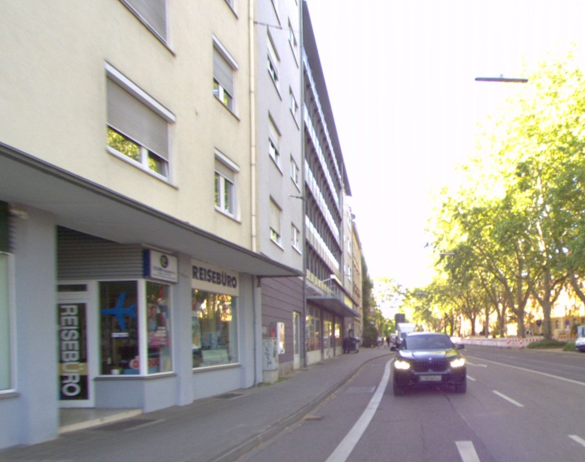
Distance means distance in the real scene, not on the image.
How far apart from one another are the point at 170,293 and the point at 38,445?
3939mm

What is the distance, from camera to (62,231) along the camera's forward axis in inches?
331

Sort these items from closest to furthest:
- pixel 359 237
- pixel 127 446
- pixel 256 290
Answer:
pixel 127 446, pixel 256 290, pixel 359 237

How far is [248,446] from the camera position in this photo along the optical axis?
6.90 metres

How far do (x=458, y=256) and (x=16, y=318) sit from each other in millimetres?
44502

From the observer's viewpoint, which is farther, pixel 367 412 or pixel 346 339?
pixel 346 339

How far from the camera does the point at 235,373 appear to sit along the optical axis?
12.6 metres

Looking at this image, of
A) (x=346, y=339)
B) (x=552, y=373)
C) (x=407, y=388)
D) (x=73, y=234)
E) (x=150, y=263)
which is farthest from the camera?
(x=346, y=339)

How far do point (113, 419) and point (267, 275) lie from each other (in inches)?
203

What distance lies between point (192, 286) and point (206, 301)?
9.69ft

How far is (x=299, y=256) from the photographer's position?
21027 millimetres

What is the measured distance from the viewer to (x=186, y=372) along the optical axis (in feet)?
33.8

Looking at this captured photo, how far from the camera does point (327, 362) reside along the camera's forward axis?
25578 mm

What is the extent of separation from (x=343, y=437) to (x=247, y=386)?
5.70 metres

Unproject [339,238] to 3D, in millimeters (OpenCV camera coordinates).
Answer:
(3960, 501, 38658)

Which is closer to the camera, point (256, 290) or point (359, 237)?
point (256, 290)

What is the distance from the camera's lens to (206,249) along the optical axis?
9227 mm

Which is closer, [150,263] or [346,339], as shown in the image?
[150,263]

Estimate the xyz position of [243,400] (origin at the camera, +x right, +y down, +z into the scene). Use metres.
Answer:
(-1.14, 4.03, 11.32)

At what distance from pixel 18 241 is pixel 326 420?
225 inches

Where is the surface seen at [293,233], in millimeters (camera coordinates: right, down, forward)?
(218, 141, 20361)

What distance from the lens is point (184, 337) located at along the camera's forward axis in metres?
10.4

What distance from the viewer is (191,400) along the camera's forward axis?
34.2ft
